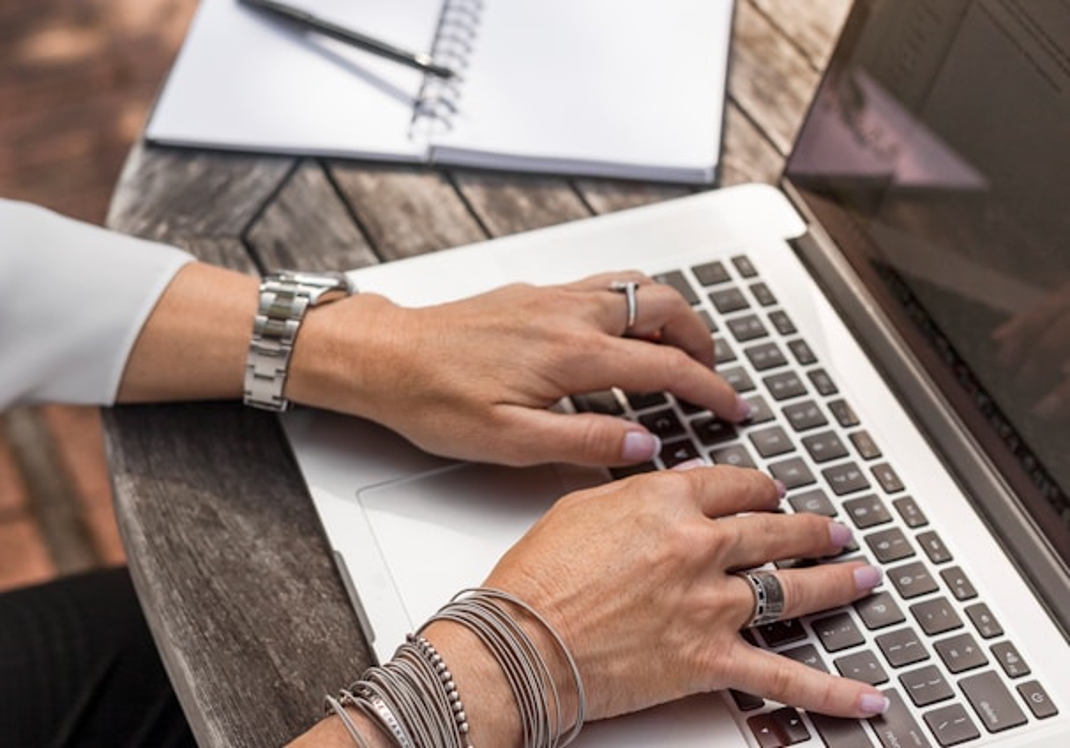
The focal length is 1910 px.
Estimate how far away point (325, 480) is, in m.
0.80
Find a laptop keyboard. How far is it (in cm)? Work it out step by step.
Position in the image: (883, 514)
Edges: (675, 270), (964, 740)
Span in the image = sqrt((964 - 675)^2 + (740 - 270)^2) = 552 px
Real span: about 22.6 cm
Depth = focal length * real span / span in the image = 1910 * 22.6 / 552 = 78.2 cm
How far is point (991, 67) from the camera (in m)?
0.78
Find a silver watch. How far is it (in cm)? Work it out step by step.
Position in the image: (283, 329)
Edges: (248, 404), (309, 274)
Span in the image = sqrt((309 - 248)^2 + (404 - 274)^2) = 144 px
Real span: about 6.2 cm
Depth = focal length * real span / span in the image = 1910 * 6.2 / 144 = 82.2 cm
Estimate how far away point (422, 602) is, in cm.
76.0
